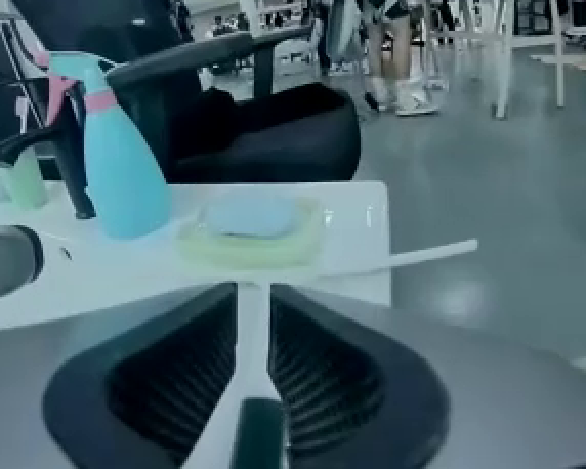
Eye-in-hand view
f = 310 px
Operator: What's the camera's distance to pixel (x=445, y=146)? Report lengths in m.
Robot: Maybe 1.430 meters.
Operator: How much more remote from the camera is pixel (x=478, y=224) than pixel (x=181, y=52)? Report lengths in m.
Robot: Roughly 0.707 meters farther from the camera.
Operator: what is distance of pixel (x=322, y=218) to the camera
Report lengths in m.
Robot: Roughly 0.266 meters from the viewpoint.
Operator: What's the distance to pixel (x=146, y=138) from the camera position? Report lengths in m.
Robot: I'd estimate 0.338 meters.
